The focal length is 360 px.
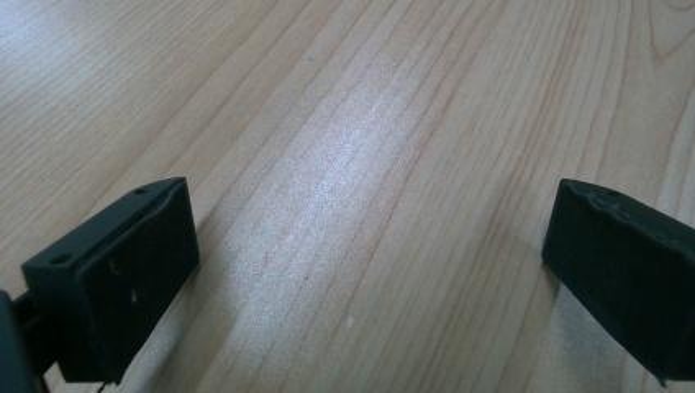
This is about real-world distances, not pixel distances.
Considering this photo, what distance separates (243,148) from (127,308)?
0.190 ft

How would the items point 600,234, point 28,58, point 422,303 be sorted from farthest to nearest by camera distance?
point 28,58
point 422,303
point 600,234

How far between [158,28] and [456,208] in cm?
12.1

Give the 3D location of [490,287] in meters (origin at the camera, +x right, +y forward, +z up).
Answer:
(0.038, 0.095, -0.024)

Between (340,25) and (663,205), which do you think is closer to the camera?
(663,205)

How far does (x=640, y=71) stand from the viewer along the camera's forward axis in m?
0.123

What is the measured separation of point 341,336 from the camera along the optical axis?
8.9 cm

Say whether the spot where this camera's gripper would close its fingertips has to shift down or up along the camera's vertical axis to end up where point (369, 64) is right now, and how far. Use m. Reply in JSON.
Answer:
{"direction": "up", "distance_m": 0.048}

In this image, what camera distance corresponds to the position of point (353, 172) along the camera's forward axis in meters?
0.107

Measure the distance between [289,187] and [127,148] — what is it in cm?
5.2

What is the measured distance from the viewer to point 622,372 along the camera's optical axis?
8.7 centimetres

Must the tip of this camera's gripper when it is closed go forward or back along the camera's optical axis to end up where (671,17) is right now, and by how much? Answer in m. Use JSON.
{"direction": "forward", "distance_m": 0.022}

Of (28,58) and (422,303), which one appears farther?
(28,58)

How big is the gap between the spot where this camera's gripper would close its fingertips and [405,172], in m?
0.013

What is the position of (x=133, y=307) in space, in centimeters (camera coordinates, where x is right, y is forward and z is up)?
(-4.0, 6.6, -2.1)

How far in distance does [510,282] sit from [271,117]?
86mm

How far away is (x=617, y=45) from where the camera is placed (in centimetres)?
12.8

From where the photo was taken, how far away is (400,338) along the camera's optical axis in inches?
3.52

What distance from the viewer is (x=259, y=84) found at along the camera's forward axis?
0.390 ft

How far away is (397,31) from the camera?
129mm

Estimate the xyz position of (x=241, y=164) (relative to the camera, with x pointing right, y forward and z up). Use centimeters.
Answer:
(-3.2, 10.7, 1.0)

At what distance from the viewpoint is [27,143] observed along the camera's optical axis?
0.109 m

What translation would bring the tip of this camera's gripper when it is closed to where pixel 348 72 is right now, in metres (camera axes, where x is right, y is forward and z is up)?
(-0.010, 0.010, 0.044)

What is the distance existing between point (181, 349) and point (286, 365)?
26 millimetres

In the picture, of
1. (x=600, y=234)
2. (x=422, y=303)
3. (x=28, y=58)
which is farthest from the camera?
(x=28, y=58)

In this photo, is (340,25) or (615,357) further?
(340,25)

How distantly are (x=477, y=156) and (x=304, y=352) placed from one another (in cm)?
7.5
